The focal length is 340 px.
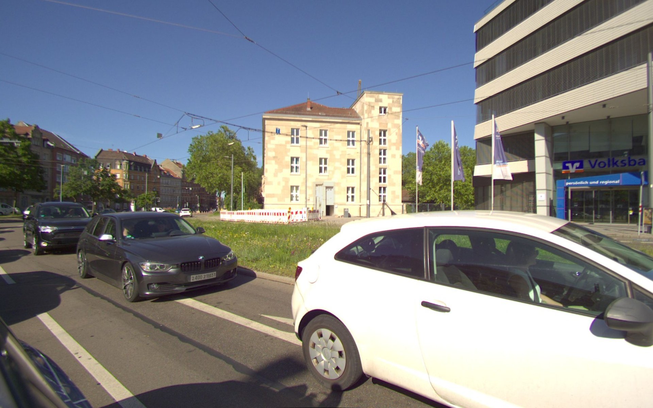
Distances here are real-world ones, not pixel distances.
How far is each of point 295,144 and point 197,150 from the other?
29.3 metres

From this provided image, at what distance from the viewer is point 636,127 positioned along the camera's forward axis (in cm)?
2596

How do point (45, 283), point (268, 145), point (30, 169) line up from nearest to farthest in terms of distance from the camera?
point (45, 283), point (268, 145), point (30, 169)

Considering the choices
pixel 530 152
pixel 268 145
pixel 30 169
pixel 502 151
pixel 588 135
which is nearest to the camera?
pixel 502 151

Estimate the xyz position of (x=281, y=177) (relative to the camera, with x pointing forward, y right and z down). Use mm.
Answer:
(41829, -4973, -2986)

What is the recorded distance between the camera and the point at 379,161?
140ft

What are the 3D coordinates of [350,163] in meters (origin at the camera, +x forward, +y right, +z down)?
(43.56, 3.66, -4.98)

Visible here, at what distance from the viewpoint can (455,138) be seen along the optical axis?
75.2 feet

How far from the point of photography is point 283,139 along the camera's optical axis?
42.0 meters

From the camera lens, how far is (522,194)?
32570 mm

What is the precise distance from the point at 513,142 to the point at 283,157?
2487 centimetres

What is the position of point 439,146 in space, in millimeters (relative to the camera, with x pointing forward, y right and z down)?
(66643, 23137, -10726)

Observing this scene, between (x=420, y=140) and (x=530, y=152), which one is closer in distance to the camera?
(x=420, y=140)

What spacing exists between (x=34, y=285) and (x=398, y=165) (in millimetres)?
39916

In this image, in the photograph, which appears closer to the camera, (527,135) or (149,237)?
(149,237)

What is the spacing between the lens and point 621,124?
2655 centimetres

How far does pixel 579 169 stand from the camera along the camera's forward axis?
91.9ft

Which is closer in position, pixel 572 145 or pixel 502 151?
pixel 502 151

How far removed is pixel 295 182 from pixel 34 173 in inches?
1461

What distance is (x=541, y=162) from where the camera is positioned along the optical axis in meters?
28.3

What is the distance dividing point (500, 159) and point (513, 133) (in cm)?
1345

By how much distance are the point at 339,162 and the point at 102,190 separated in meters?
57.7

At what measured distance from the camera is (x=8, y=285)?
21.8 ft
